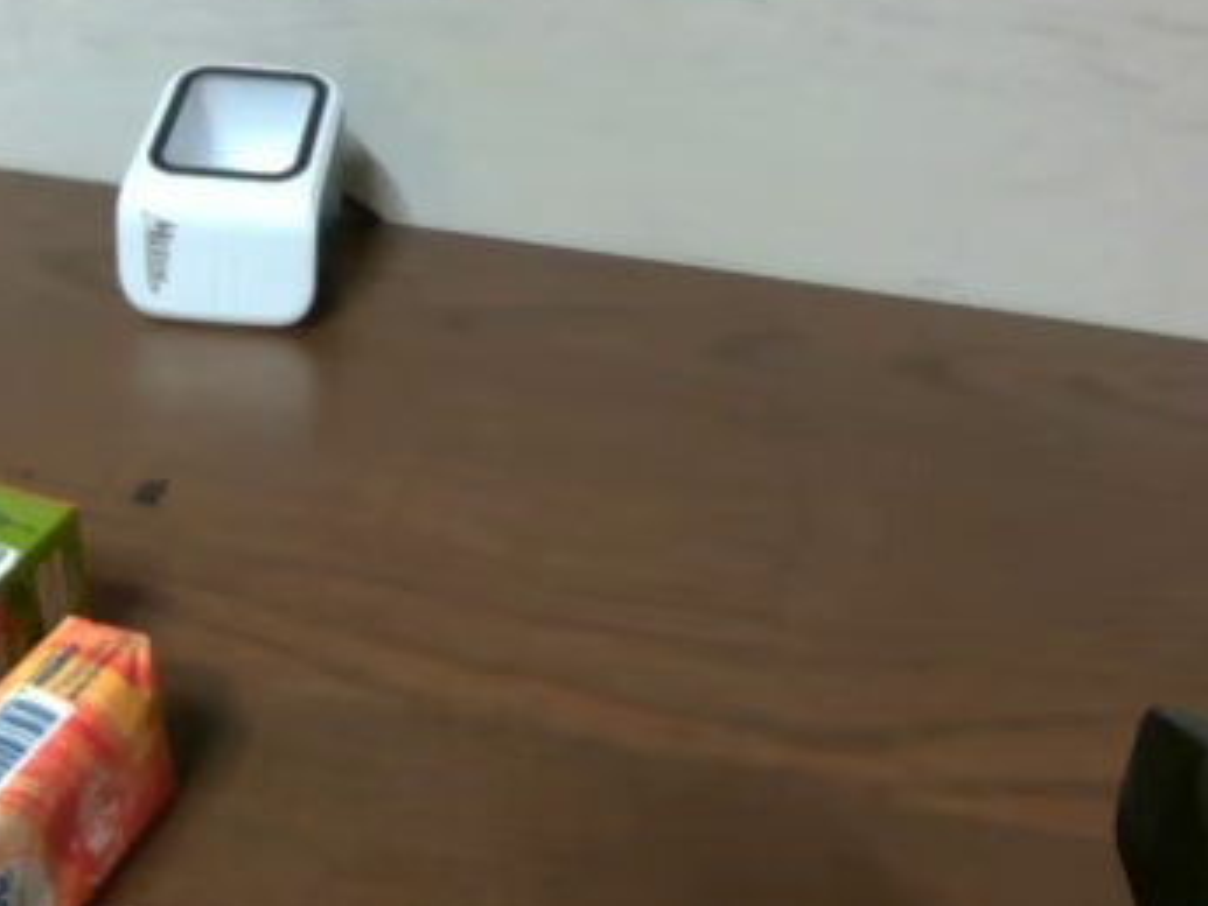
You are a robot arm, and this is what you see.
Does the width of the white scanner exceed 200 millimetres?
no

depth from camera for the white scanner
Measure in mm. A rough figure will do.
485 millimetres

